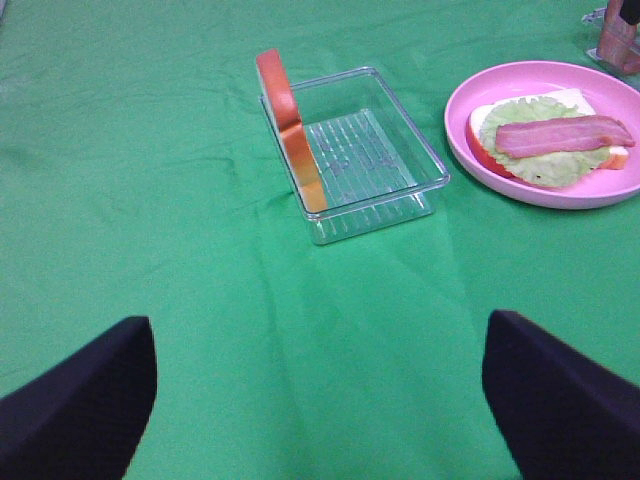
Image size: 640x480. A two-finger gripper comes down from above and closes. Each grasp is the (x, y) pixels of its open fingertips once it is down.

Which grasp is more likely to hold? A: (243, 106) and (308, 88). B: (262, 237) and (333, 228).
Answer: A

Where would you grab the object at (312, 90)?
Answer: [[245, 122], [304, 75]]

